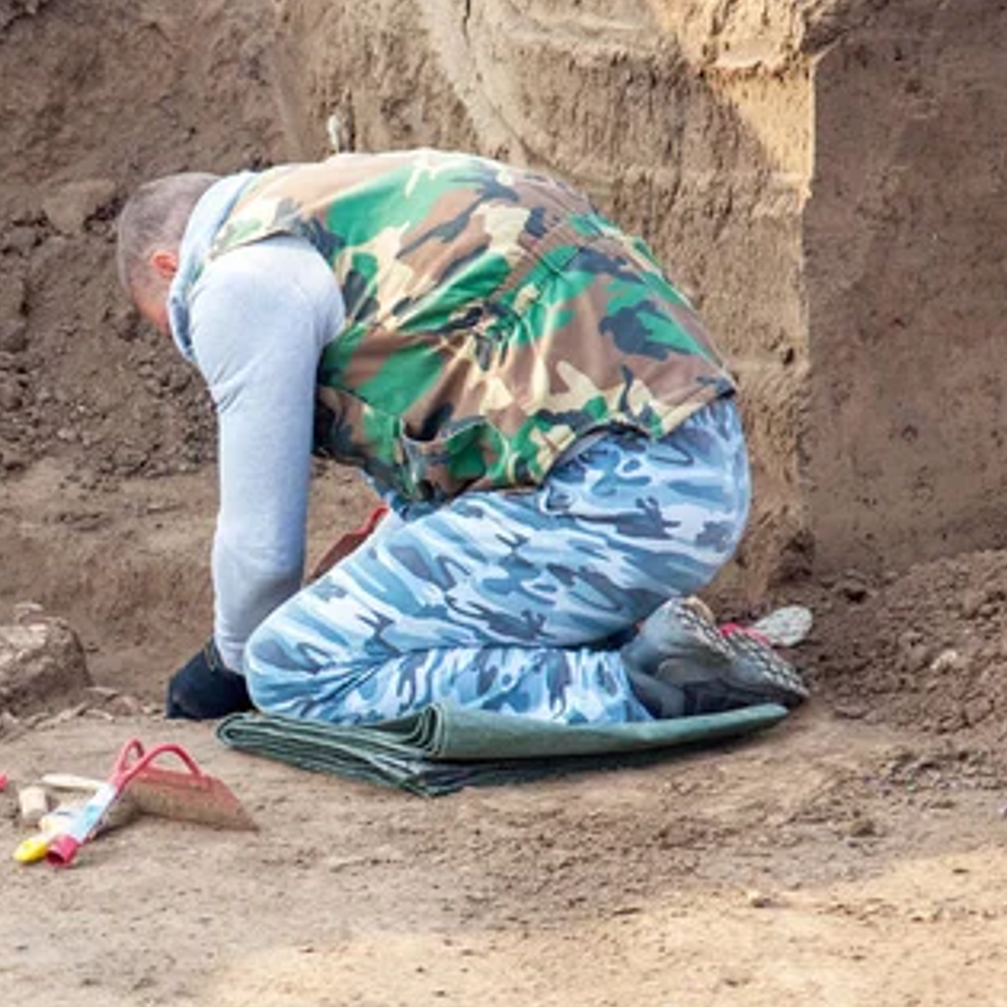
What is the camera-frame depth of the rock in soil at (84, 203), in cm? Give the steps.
Edges: (40, 205), (117, 205)
Physical span parallel to the image plane ≈ 20.1 cm
Span in the image = 117 - 40 = 77 px
Focal length ≈ 2750 px
Depth = focal length × physical span / span in the image = 2750 × 20.1 / 77 = 717.9 cm
